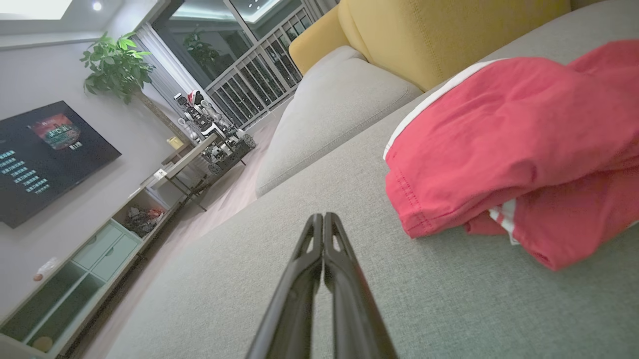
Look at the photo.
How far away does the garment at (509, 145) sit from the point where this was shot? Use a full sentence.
Measured from the camera, the garment at (509, 145) is 0.145 m away.
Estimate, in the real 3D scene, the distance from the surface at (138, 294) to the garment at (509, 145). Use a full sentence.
A string stretched from the surface at (138, 294) to the garment at (509, 145) would measure 2.308 m.
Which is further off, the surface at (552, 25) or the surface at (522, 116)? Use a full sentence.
Of the surface at (552, 25) and the surface at (522, 116), the one farther from the camera is the surface at (552, 25).
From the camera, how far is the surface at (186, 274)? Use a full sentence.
The distance between the camera and the surface at (186, 274) comes out to 0.460 m.
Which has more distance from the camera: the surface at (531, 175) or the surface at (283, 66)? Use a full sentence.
Of the surface at (283, 66) and the surface at (531, 175), the one farther from the camera is the surface at (283, 66).
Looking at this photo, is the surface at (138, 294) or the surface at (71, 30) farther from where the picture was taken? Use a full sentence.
In terms of distance to the camera, between the surface at (138, 294) and the surface at (71, 30) the larger belongs to the surface at (71, 30).
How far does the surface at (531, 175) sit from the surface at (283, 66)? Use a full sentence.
The surface at (283, 66) and the surface at (531, 175) sit about 4.225 m from each other.
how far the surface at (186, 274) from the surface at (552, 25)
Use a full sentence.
The straight-line distance between the surface at (186, 274) and the surface at (552, 25) is 0.750 m.
